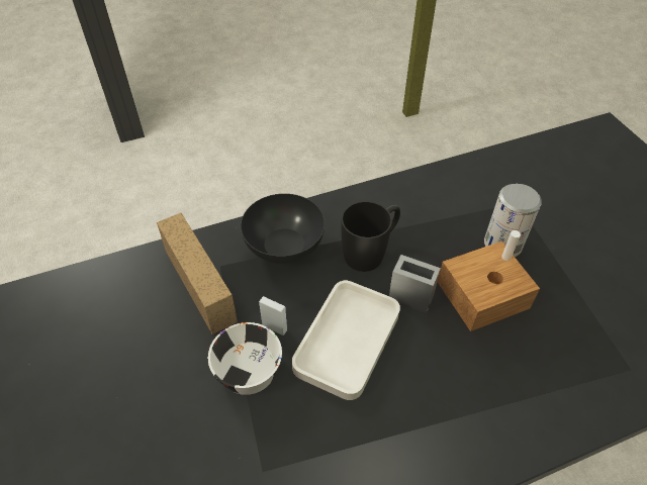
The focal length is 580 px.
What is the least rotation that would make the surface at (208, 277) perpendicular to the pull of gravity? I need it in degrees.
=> 0
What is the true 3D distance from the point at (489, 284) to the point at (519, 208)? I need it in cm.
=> 12.8
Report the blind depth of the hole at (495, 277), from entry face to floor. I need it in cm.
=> 2.7
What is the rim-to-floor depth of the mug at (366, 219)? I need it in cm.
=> 9.1
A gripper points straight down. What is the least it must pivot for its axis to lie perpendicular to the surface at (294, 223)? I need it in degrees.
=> 37
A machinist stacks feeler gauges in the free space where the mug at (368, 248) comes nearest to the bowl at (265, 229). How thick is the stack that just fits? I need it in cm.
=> 2.9
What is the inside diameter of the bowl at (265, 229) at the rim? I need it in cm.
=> 13.9
